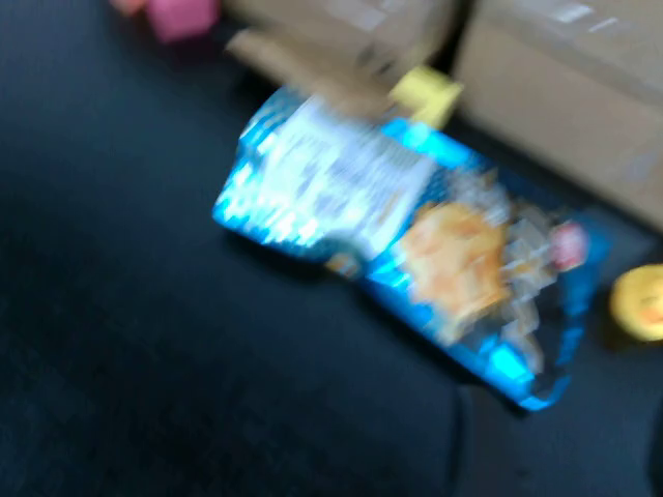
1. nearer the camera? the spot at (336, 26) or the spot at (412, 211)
The closer one is the spot at (412, 211).
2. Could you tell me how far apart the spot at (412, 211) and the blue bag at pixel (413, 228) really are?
Straight line: 10 mm.
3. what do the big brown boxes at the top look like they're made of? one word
Cardboard
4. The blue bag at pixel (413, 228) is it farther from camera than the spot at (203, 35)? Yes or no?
No.
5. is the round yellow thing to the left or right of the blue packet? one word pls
Right
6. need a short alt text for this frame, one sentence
A blurry view of a shiny blue food packet lying on a dark surface near some brown boxes.
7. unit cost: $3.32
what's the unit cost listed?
The unit cost is $3.32.
